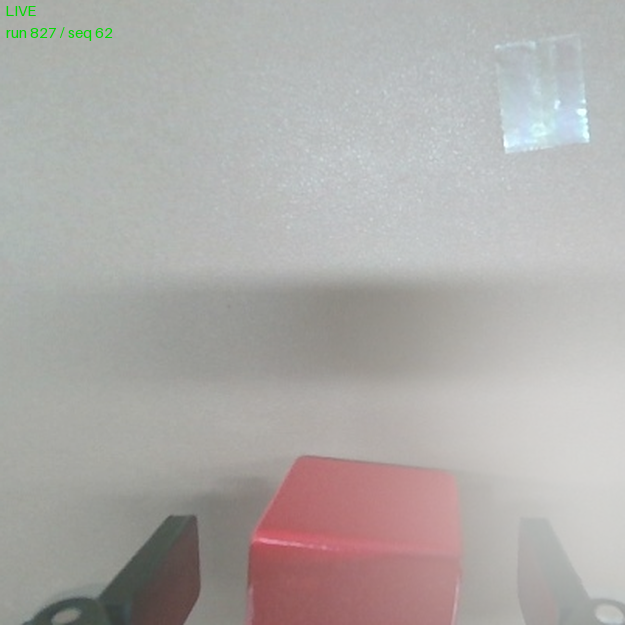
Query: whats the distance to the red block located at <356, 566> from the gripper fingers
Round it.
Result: Estimated at 3 cm.
